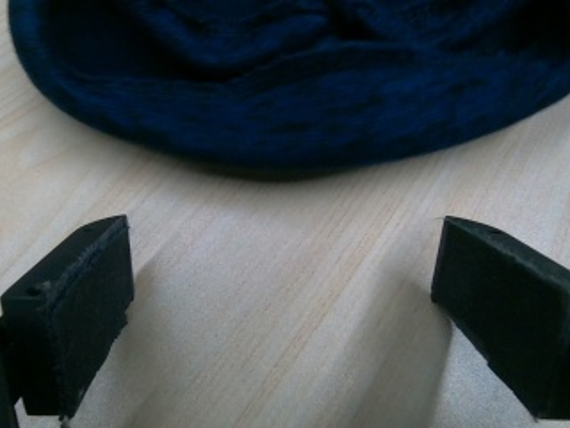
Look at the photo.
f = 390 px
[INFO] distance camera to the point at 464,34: 0.144 m.
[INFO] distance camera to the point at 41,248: 0.103 m.
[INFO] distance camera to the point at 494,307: 0.078 m.
